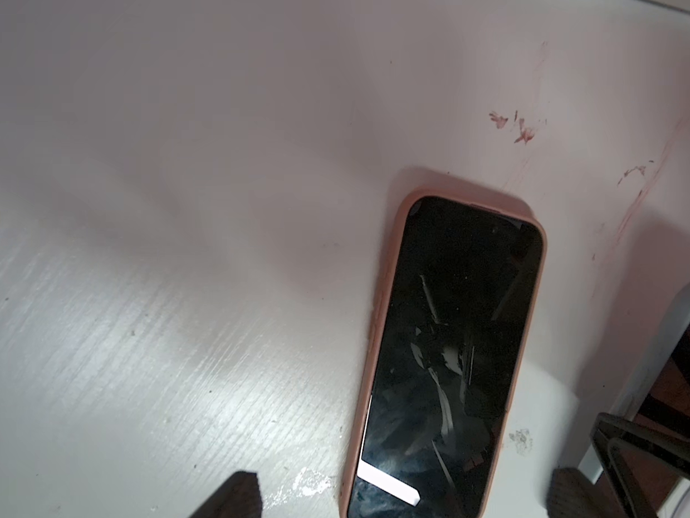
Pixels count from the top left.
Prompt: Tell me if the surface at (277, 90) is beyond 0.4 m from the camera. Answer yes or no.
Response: no

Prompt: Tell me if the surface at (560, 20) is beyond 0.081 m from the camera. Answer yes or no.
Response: yes

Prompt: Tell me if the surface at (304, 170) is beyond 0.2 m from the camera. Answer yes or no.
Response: no

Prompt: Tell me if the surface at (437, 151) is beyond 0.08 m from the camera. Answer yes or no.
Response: yes

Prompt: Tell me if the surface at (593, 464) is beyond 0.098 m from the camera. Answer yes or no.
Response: yes

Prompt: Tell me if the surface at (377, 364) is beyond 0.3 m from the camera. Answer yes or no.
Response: no

